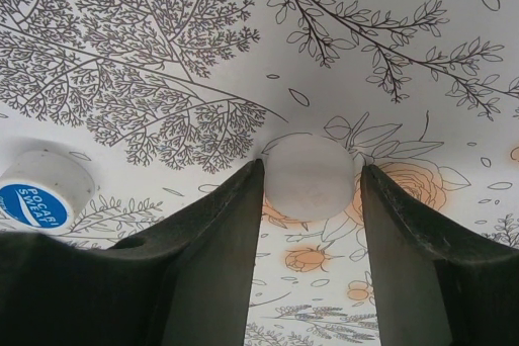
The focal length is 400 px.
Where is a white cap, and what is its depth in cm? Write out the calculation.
Pixel: (310, 169)
Edges: (265, 177), (355, 177)
Span in pixels = 355 - 265 = 90 px
Physical span ~ 3.2 cm
Distance = focal length * physical span / span in pixels = 400 * 3.2 / 90 = 14.2 cm
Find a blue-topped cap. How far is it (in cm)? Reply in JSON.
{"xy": [37, 192], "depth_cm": 14.1}
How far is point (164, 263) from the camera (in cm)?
5.5
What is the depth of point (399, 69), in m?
0.12
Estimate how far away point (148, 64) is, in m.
0.12
